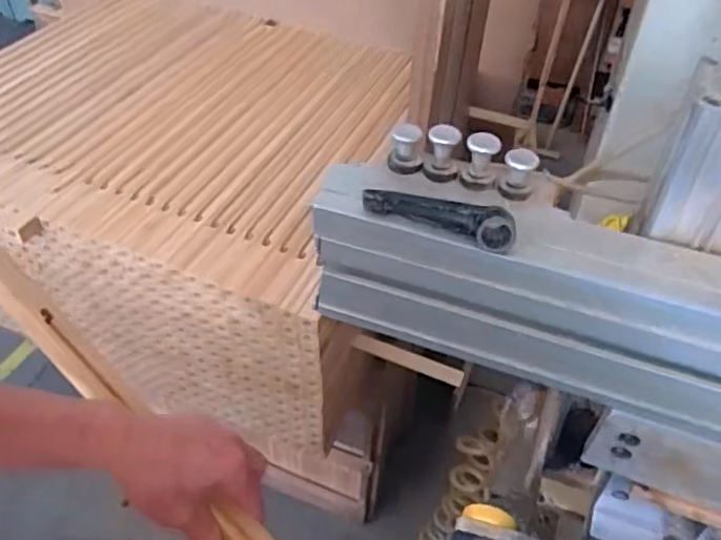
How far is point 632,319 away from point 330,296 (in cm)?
19.3

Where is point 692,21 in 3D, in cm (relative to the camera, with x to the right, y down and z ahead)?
(31.5, -23.6, 60.4)

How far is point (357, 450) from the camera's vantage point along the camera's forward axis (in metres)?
1.28

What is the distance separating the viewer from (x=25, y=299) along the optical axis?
1.771ft

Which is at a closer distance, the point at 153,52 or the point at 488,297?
the point at 488,297

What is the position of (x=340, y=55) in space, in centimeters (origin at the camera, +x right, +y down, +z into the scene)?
(-3.8, -39.5, 116.7)

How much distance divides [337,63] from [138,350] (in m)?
0.61

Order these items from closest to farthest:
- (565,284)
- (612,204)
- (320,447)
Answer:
(565,284)
(612,204)
(320,447)

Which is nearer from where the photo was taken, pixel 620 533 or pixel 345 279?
pixel 345 279

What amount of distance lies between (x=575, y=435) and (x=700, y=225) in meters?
0.22

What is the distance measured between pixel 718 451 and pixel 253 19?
1.24m

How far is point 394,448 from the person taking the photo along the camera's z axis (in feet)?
4.87

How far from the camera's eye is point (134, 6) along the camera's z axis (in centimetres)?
131.7

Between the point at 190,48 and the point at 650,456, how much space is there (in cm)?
105.8

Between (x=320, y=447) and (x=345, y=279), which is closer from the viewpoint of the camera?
(x=345, y=279)

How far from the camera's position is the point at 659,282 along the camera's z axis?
0.35 metres

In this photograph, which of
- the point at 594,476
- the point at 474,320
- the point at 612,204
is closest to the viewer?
the point at 474,320

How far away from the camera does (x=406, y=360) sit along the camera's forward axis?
2.907 feet

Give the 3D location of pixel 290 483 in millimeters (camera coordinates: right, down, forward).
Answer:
(-165, 504, 1499)

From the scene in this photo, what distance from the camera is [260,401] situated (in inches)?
35.06

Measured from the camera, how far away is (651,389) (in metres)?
0.38

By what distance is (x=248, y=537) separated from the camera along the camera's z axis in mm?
491
